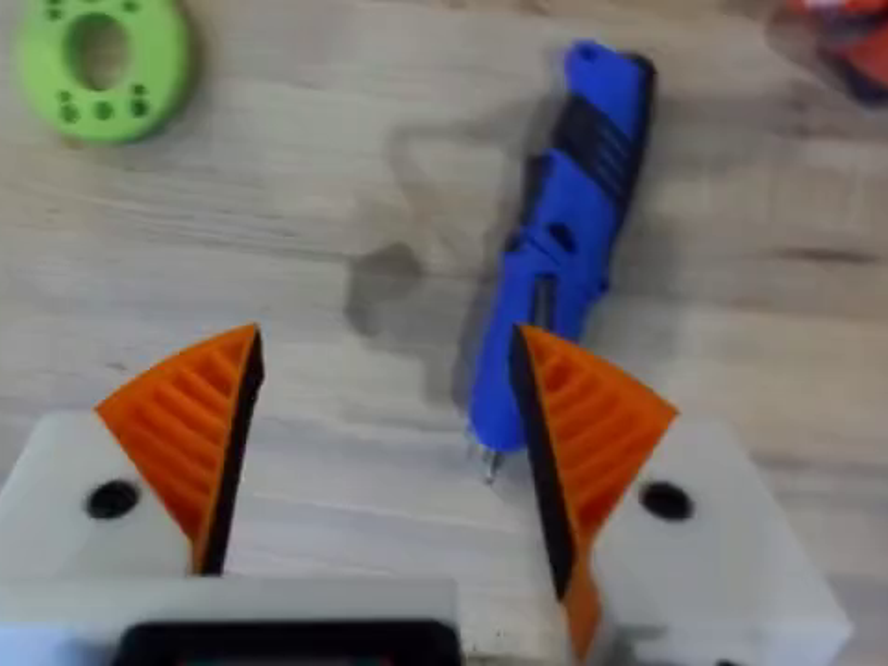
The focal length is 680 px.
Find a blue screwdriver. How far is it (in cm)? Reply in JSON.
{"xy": [567, 221], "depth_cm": 31.8}
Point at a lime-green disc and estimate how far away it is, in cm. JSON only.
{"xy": [106, 67], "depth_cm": 36.1}
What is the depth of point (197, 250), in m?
0.379
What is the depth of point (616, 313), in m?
0.363
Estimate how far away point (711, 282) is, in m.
0.356
